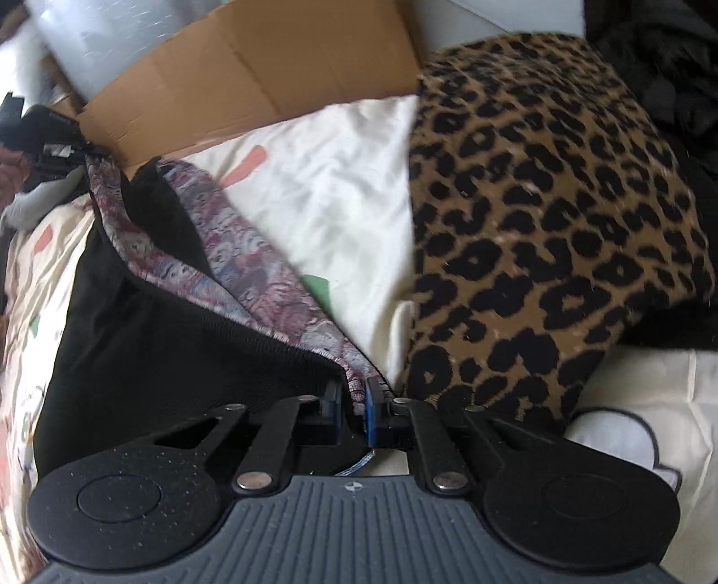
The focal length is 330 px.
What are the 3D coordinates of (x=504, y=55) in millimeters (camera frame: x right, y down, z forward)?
(143, -243, 230)

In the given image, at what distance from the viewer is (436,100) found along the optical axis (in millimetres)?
197

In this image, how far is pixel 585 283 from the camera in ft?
0.434

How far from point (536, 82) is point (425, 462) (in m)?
0.250

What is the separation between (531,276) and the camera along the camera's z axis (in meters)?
0.147

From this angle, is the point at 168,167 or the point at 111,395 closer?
the point at 111,395

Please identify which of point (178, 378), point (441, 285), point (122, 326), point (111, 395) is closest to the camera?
point (441, 285)

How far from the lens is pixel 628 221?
0.134 metres

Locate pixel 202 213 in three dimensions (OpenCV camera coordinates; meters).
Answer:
(-0.171, -0.103, 0.332)

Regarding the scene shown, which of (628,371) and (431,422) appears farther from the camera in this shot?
(628,371)

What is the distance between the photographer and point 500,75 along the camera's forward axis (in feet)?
0.608

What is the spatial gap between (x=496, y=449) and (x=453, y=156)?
16.3 cm

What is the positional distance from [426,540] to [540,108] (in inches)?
8.98

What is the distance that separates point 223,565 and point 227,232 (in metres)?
0.295

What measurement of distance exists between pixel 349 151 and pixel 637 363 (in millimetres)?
305

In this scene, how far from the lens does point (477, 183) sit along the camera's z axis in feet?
0.548

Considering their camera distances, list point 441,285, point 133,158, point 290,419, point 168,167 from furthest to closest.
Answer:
point 133,158 → point 168,167 → point 441,285 → point 290,419

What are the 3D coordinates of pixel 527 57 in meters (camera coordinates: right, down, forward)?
(0.163, -0.237, 0.219)

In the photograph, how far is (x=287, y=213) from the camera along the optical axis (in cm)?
29.6

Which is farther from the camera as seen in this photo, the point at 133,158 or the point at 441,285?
the point at 133,158

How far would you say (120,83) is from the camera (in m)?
0.429

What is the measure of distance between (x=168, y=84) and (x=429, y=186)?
0.558 meters

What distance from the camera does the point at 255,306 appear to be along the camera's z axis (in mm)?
235
